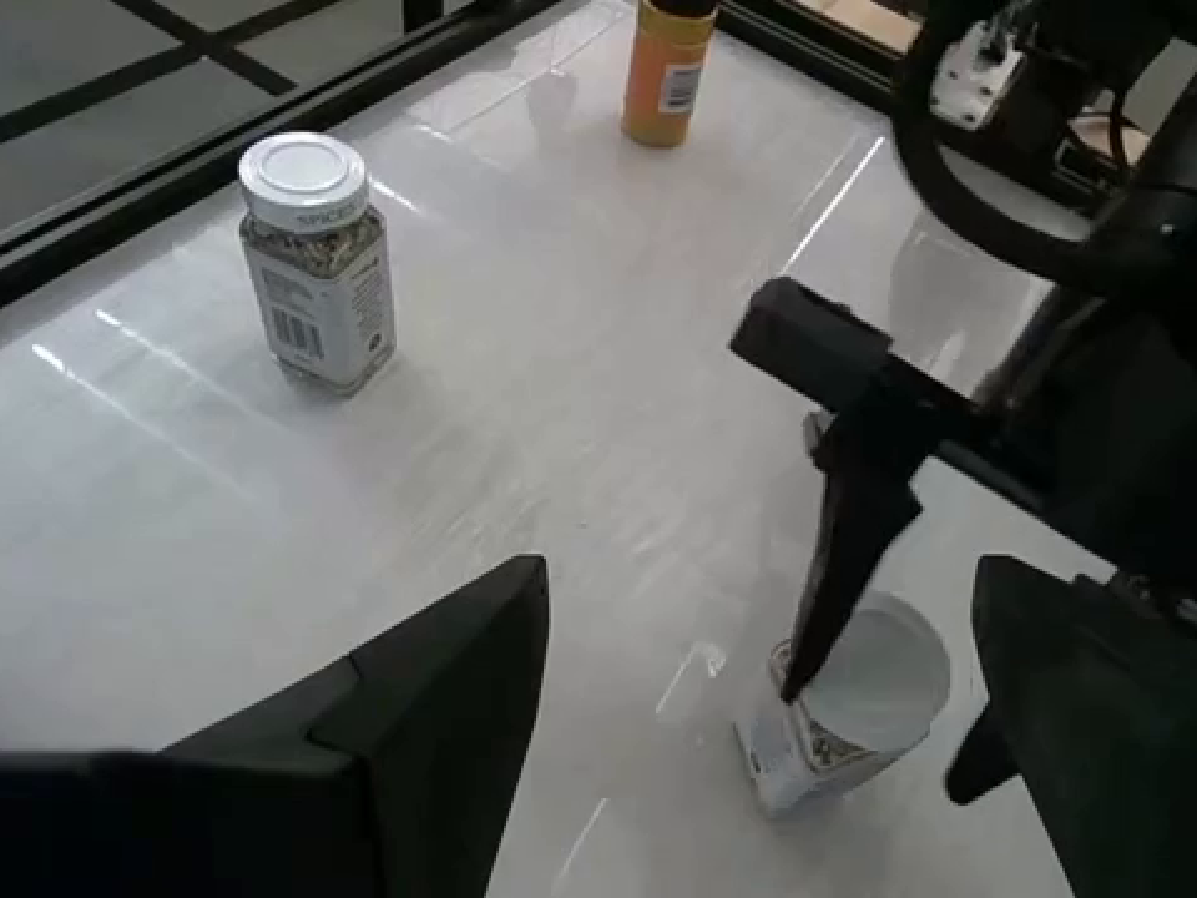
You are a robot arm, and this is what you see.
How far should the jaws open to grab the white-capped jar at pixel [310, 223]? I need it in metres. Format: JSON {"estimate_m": 0.054}
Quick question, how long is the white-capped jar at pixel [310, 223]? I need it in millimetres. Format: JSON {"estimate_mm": 111}
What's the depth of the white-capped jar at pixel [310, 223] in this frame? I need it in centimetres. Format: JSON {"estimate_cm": 29.9}
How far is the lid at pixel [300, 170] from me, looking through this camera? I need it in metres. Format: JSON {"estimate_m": 0.302}
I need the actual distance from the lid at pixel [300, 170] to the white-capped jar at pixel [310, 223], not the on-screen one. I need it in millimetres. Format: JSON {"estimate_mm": 21}
